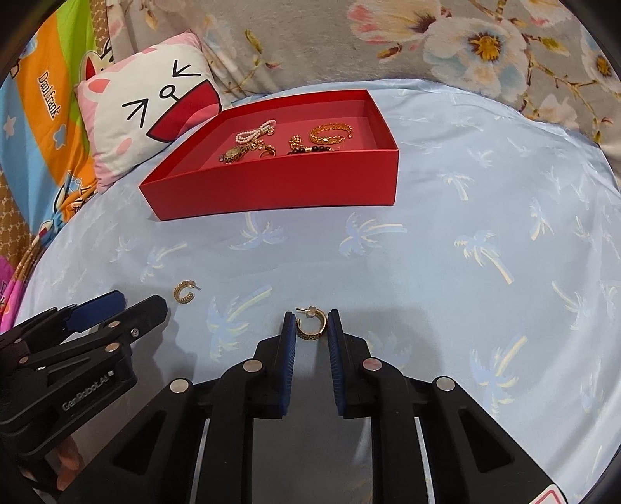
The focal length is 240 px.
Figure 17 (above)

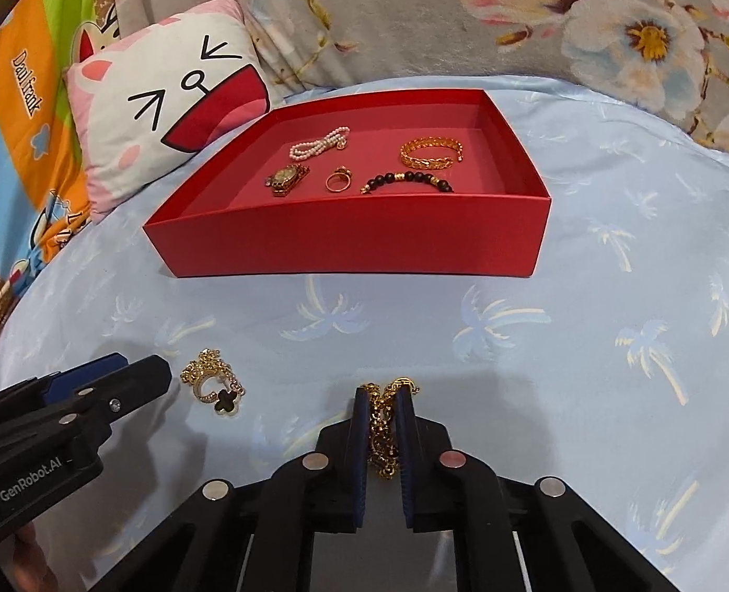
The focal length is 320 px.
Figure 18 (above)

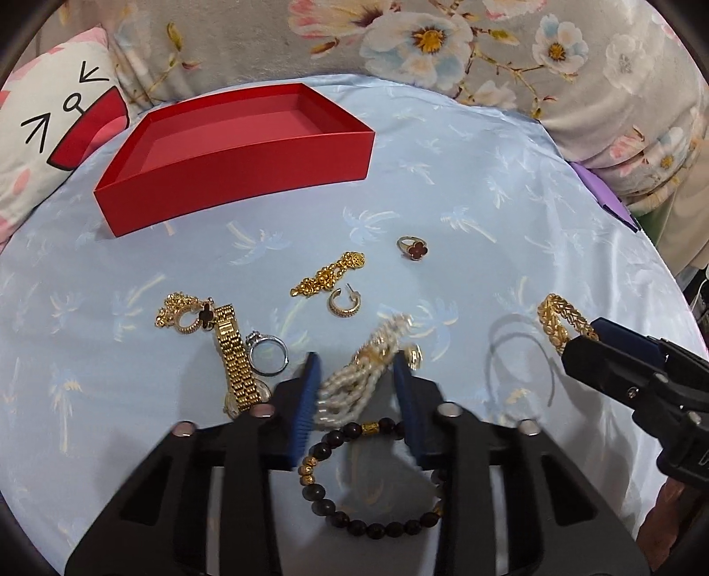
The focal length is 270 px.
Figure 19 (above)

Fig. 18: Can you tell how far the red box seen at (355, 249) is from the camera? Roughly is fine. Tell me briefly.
The red box seen at (355, 249) sits about 166 mm away.
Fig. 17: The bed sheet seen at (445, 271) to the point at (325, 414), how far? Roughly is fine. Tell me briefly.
112 mm or so.
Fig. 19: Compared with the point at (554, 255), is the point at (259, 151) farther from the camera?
no
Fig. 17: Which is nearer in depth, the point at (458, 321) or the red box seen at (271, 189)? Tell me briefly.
That would be the point at (458, 321).
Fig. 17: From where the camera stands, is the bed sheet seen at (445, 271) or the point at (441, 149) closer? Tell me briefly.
I'd say the bed sheet seen at (445, 271).
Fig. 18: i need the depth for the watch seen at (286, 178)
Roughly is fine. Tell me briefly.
Depth: 256 mm.
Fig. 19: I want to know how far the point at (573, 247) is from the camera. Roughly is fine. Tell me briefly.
238 mm from the camera.
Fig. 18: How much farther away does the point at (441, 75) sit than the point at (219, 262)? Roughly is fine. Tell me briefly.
Roughly 213 mm.
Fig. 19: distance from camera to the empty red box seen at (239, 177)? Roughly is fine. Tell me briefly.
I'd estimate 185 mm.
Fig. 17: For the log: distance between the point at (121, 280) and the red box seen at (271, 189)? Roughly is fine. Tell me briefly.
About 167 mm.
